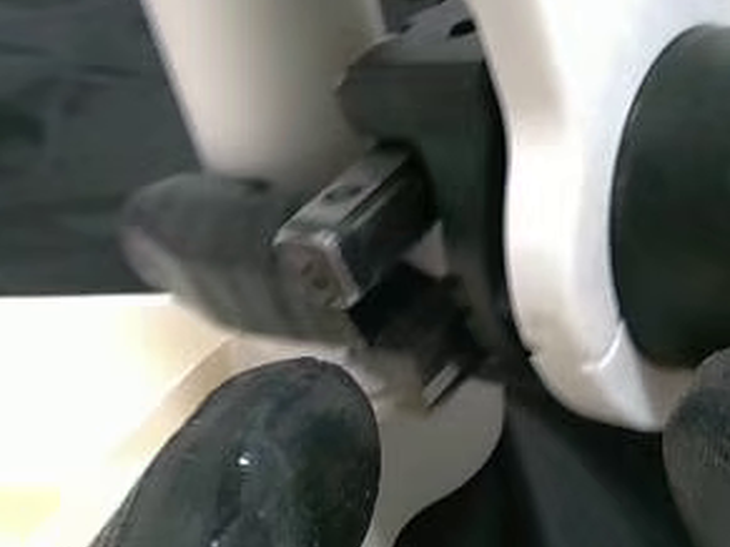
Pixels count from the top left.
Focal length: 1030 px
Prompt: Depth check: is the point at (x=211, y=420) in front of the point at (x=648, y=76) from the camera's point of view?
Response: yes

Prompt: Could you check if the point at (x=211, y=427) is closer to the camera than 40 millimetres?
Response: no

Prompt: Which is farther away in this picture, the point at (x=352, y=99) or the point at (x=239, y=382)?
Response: point at (x=352, y=99)

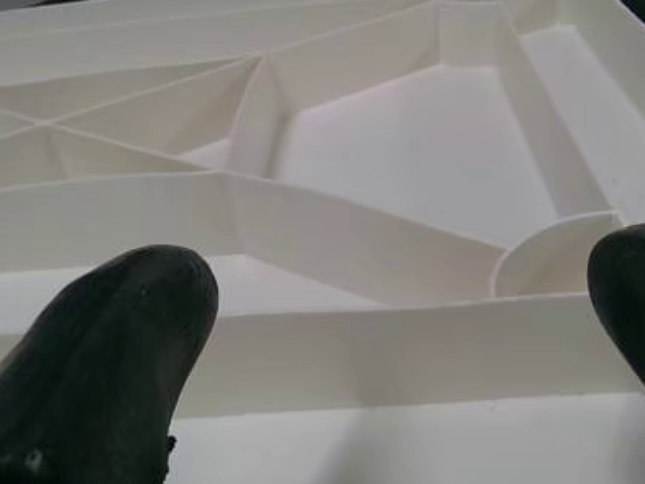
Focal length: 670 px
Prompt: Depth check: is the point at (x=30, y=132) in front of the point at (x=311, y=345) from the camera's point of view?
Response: no

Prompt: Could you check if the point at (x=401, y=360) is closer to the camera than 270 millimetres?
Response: yes

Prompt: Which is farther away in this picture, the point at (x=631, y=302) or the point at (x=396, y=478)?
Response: point at (x=396, y=478)

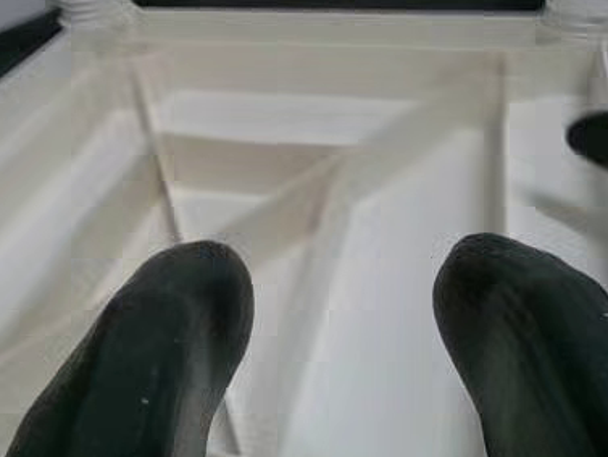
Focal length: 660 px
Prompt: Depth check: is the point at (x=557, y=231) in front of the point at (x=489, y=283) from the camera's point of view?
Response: no

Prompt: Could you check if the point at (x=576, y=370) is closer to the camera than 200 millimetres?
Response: yes

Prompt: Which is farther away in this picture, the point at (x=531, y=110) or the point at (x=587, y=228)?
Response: point at (x=531, y=110)

